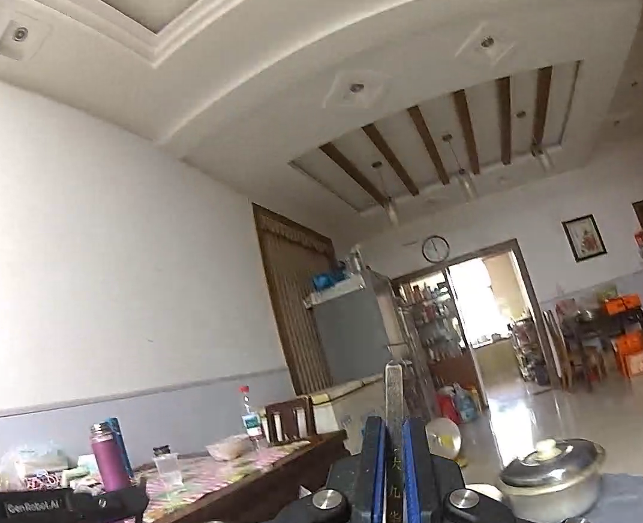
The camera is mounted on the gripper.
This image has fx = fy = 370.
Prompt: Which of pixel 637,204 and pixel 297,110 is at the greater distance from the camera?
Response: pixel 637,204

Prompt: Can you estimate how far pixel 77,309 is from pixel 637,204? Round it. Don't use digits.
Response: five hundred eighty-one centimetres

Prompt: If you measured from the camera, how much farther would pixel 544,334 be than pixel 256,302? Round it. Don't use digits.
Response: one hundred eighteen centimetres

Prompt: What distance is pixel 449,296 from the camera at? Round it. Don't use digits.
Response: four hundred sixty-eight centimetres

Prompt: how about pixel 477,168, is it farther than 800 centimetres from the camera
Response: no

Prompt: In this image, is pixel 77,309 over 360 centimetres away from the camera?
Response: no

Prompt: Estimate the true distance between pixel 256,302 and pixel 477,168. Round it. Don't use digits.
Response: two hundred eighty-one centimetres

